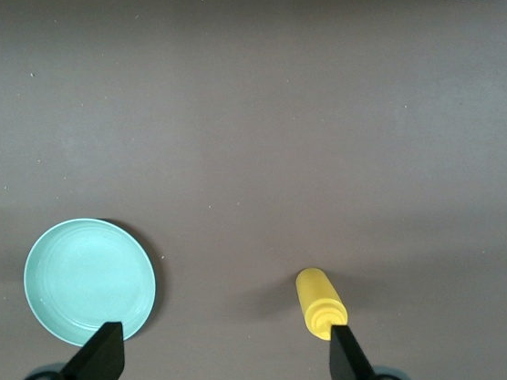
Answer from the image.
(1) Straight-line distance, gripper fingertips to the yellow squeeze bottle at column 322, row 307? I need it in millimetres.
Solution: 253 millimetres.
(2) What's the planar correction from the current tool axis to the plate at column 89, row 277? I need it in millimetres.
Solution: 236 millimetres left / 96 millimetres down.
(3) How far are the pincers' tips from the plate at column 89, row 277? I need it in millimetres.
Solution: 448 millimetres.
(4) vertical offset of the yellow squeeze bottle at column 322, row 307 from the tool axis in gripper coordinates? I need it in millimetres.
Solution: 83 millimetres down.
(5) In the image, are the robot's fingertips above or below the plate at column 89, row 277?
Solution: Below.
